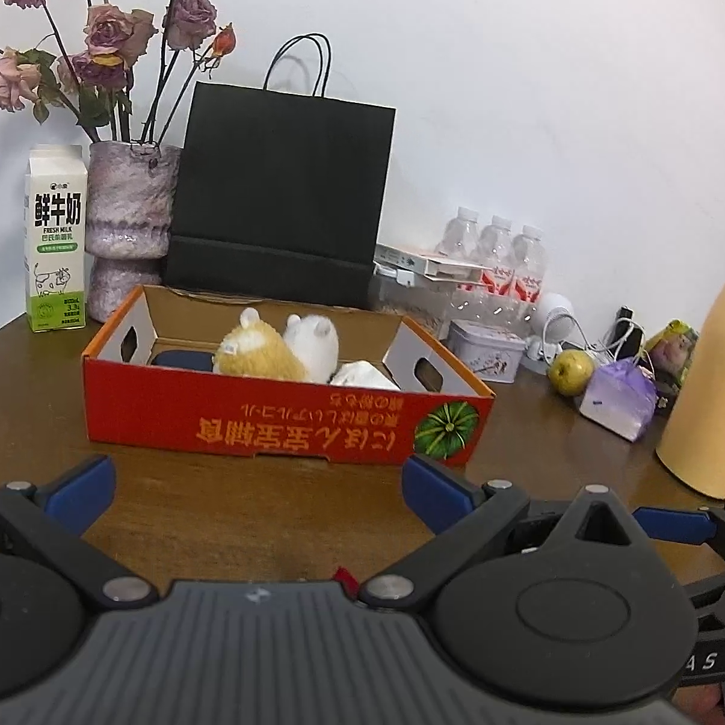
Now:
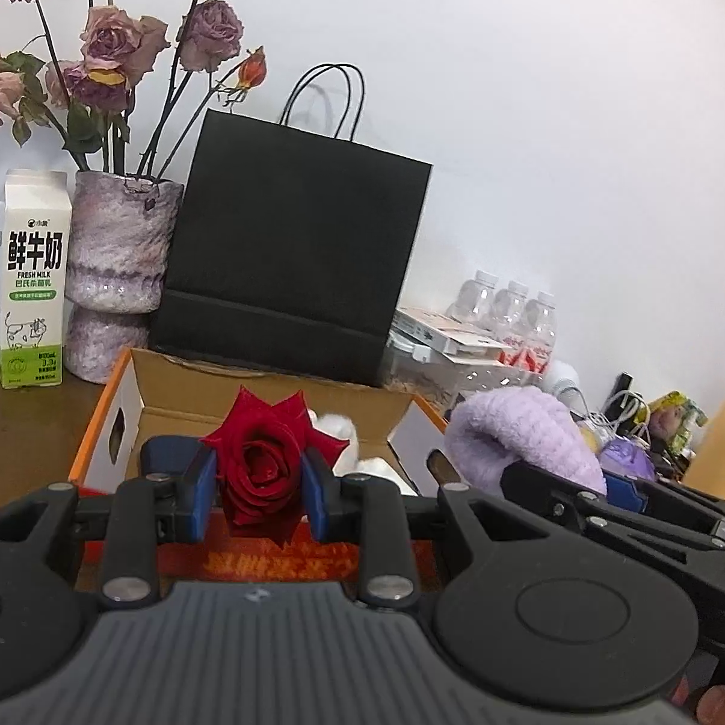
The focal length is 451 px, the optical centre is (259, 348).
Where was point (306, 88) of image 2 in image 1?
[285, 59]
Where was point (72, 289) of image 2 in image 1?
[91, 242]
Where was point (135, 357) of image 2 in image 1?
[146, 291]
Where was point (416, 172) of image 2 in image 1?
[382, 117]
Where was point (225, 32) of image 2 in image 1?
[201, 15]
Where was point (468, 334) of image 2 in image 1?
[452, 261]
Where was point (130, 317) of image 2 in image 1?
[143, 263]
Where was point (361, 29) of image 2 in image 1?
[330, 3]
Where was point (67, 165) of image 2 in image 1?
[82, 139]
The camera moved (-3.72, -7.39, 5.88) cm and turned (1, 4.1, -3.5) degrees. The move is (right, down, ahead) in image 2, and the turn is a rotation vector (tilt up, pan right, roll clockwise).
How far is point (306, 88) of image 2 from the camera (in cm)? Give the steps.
Same point in image 1: (285, 59)
Lens distortion: too large to triangulate
Estimated depth ~ 50.6 cm
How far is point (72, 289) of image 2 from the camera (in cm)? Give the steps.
Same point in image 1: (91, 242)
Lens distortion: too large to triangulate
Estimated depth ~ 45.6 cm
